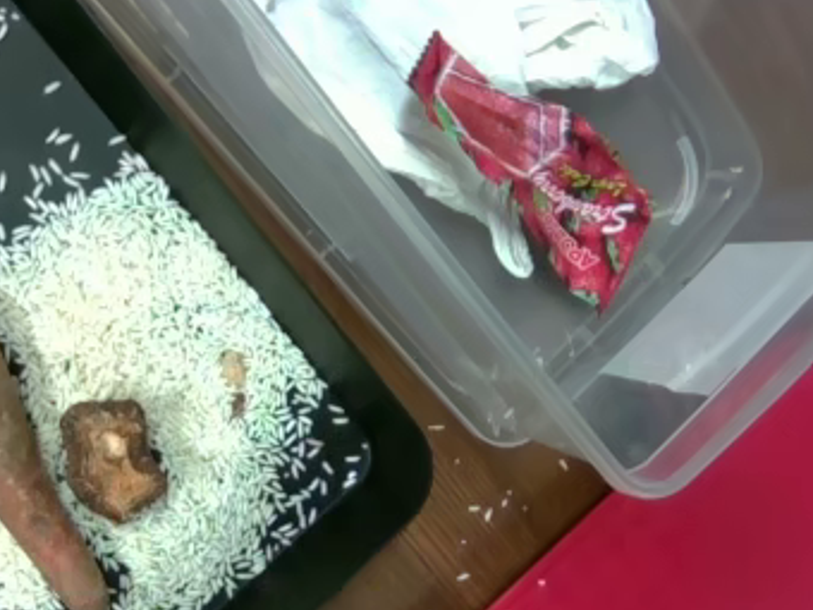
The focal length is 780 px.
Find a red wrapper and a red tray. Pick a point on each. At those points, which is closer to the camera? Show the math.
Red wrapper: at (536, 149), depth ≈ 29.7 cm
Red tray: at (802, 560), depth ≈ 39.3 cm
Compare the depths: 29.7 < 39.3
Closer to the camera: red wrapper
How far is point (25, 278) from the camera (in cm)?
27.4
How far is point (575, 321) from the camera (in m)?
0.336
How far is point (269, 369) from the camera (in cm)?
30.3
